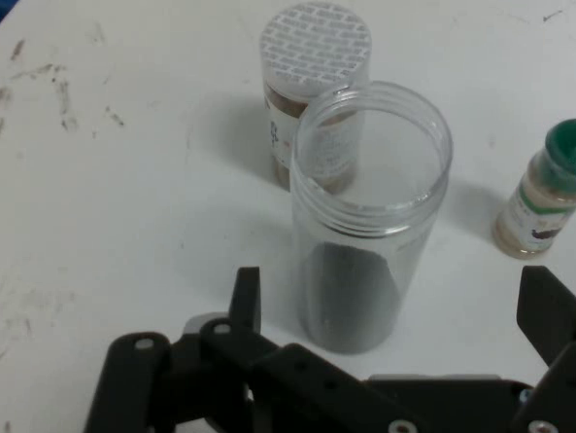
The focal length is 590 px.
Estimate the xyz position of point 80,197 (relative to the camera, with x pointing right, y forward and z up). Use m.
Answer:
(-0.148, 0.424, 0.014)

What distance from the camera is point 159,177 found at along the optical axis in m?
0.430

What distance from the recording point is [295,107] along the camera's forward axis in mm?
336

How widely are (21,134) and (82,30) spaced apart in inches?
4.42

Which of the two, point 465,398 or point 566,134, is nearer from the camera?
point 465,398

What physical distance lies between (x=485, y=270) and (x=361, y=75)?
0.157 m

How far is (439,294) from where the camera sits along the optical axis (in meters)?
0.381

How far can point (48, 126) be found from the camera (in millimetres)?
456

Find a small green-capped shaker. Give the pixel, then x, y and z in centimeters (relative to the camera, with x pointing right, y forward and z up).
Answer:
(553, 189), at (14.6, 32.5, 1.5)

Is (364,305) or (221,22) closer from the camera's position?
(364,305)

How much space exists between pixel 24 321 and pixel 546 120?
39.4cm

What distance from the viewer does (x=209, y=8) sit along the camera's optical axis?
0.513 meters

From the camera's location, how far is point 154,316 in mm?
378

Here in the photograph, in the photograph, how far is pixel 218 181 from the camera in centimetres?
42.7

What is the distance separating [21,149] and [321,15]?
0.251 metres

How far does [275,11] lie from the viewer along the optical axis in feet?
1.669

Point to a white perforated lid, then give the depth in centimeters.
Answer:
(312, 82), 31.9 centimeters

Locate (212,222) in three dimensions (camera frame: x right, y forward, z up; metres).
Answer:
(-0.053, 0.411, -0.004)

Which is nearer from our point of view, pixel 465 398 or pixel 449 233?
pixel 465 398
